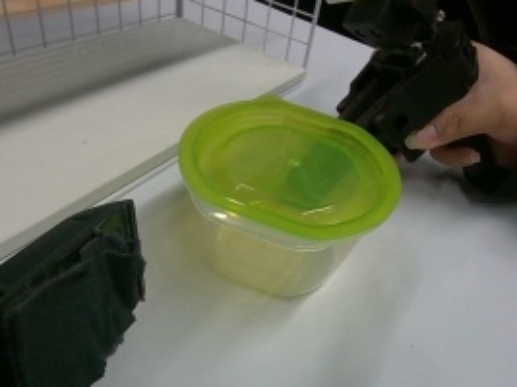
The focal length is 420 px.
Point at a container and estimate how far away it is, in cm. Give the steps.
Pixel: (291, 175)
Edge pixels: (208, 254), (337, 120)
Span in pixels = √((337 − 208)² + (254 − 120)²) = 186 px
Physical span ≈ 9.8 cm
Distance from the camera = focal length × physical span ÷ span in pixels = 420 × 9.8 ÷ 186 = 22.1 cm
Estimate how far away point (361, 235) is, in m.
0.175
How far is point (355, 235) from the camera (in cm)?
17.3
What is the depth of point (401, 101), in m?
0.240
